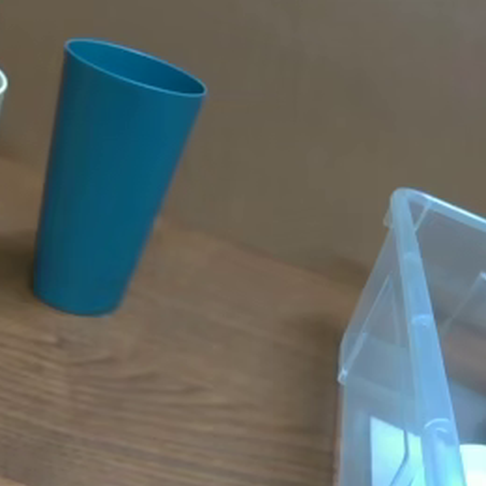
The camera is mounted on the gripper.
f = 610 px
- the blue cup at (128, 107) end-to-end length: 18 cm.
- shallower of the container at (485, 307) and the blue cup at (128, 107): The blue cup.
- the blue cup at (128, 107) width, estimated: 8 cm.
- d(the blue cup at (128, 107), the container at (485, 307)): 33 cm.
